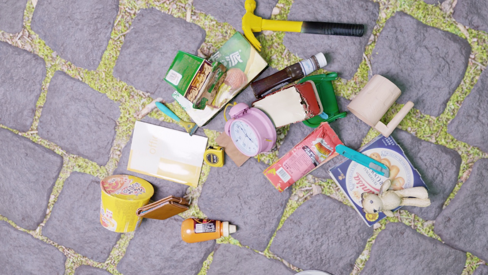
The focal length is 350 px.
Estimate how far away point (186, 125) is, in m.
0.927
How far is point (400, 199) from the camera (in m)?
0.818
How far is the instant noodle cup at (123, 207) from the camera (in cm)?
93.9
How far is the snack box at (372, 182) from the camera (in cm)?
90.4
